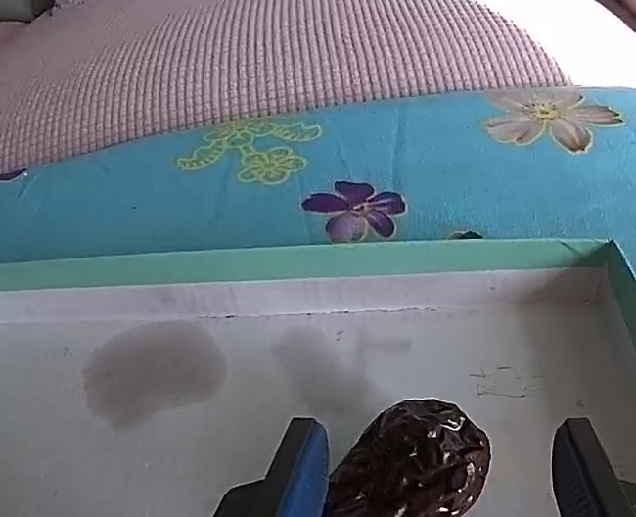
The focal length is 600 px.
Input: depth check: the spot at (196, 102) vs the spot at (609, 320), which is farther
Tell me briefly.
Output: The farther one is the spot at (196, 102).
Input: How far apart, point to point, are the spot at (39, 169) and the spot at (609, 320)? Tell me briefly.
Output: Around 34.5cm, point to point.
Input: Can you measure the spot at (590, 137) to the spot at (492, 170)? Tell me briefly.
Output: ~6.9cm
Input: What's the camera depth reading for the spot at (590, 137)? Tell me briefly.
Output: Depth: 30.4cm.
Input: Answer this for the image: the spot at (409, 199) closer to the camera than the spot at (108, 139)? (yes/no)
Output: Yes.
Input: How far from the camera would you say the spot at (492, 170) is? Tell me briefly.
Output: That's 29.0cm.
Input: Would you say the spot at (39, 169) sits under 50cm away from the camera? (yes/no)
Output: Yes.
